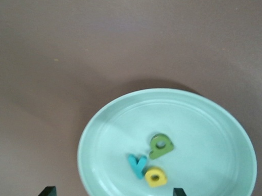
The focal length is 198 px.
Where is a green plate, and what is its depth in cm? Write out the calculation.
Position in the image: (220, 124)
Opposite edges: (82, 182), (250, 140)
Apparent size = sqrt((250 - 82)**2 + (182 - 140)**2) = 173 px
Actual size ~ 19.5 cm
Depth = focal length * actual size / apparent size = 198 * 19.5 / 173 = 22.3 cm
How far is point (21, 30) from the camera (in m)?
0.221
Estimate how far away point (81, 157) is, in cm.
23.9
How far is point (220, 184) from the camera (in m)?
0.232
